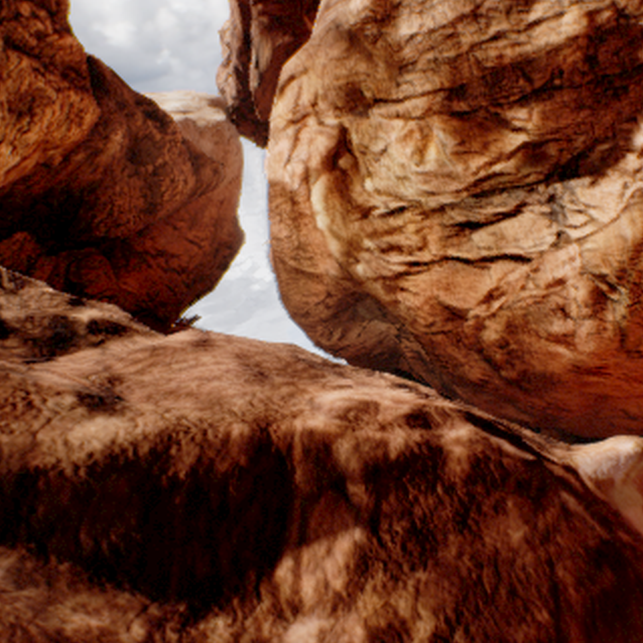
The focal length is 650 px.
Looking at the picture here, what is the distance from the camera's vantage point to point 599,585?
544 centimetres

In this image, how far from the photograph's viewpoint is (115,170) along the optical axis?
37173 mm

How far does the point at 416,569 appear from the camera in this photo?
16.6 ft

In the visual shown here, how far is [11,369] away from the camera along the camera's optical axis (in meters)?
6.06

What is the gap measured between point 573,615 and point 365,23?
2456 cm

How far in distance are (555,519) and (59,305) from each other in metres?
8.86

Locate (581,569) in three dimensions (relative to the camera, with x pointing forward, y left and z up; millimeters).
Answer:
(5481, -2290, -2179)

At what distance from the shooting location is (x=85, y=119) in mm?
32391

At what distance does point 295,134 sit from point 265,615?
24872mm

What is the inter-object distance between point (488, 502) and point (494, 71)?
20.7 m

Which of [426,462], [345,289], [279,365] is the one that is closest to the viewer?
[426,462]

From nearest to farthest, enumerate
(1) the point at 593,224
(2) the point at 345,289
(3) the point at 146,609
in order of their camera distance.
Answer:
(3) the point at 146,609
(1) the point at 593,224
(2) the point at 345,289

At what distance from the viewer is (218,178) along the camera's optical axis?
45601mm

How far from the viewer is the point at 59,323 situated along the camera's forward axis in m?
9.94

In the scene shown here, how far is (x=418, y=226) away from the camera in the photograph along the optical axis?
79.8 ft

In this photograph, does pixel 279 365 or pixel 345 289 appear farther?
pixel 345 289

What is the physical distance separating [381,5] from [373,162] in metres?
5.96

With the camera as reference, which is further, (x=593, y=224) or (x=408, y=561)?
(x=593, y=224)

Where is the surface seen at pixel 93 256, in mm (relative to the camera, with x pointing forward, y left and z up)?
(40934, 13948, 3937)

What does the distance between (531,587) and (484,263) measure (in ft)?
62.2

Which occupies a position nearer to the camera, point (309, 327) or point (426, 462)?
point (426, 462)

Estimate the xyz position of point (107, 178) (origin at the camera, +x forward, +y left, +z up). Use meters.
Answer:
(37.13, 11.84, 7.97)

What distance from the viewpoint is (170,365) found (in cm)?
749
